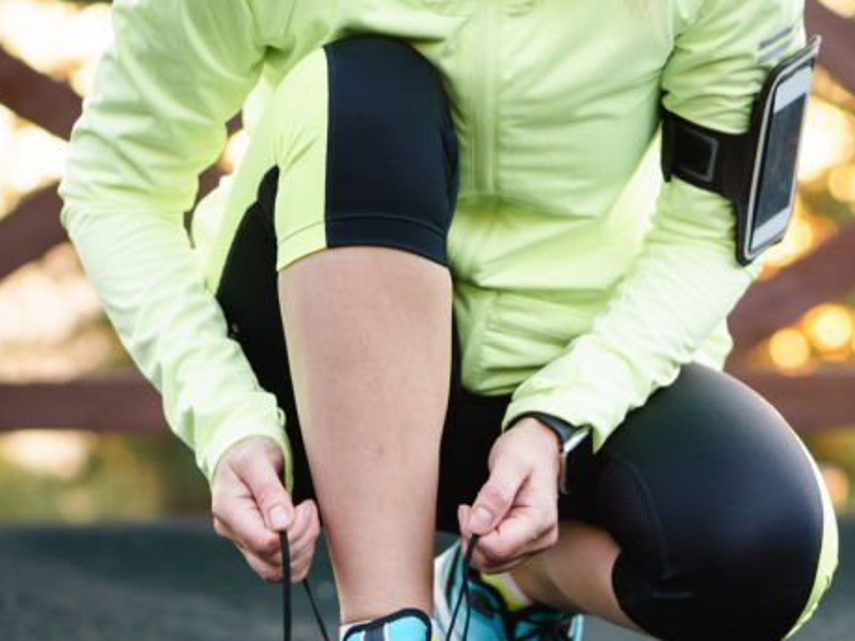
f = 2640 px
How far is the smartphone in armband at pixel column 751, row 155 from where the picture was taken? Use m. 1.71 m
How much distance separates the camera from the point at column 521, row 489? Use m. 1.60 m
I'd like the distance from the camera to the point at column 504, row 287. Use m. 1.72 m
What's the range from the camera to the point at column 675, row 444? Use m. 1.69 m
Could you estimate how far the point at column 703, row 130 is from the camera? Use m. 1.73 m
